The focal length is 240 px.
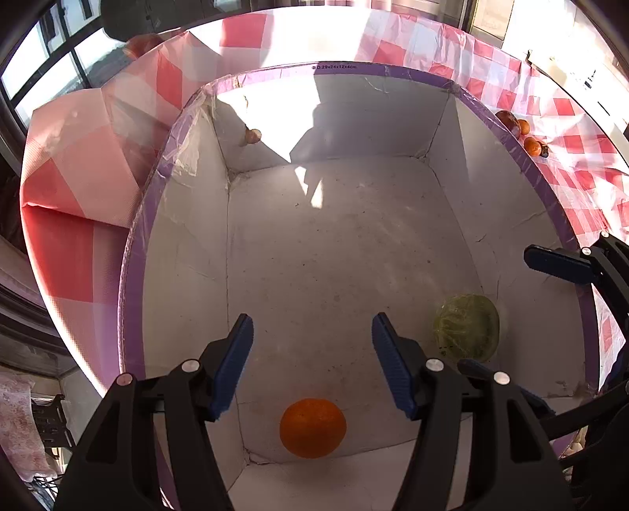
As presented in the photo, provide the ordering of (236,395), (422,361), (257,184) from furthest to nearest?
(257,184) → (236,395) → (422,361)

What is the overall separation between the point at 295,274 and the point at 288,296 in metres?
0.020

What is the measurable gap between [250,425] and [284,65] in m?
0.302

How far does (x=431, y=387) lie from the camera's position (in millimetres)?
64

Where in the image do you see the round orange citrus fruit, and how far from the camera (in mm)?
(313,427), 129 mm

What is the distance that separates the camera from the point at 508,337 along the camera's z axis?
16.1 centimetres

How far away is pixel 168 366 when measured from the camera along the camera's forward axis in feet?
0.320

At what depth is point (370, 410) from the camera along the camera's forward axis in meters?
0.160

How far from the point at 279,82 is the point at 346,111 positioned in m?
0.074

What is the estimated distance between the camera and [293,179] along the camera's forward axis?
25.0 cm

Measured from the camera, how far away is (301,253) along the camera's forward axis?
0.216m

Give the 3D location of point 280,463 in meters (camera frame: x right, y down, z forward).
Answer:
(-0.026, 0.163, 0.142)

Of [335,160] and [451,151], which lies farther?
[335,160]

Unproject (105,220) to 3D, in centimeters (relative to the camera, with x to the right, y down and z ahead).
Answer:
(-9.9, -1.8, 8.3)

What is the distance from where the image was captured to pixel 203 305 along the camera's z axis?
155 millimetres

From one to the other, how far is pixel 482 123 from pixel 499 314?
6.95 inches

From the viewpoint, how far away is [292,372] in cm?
17.5
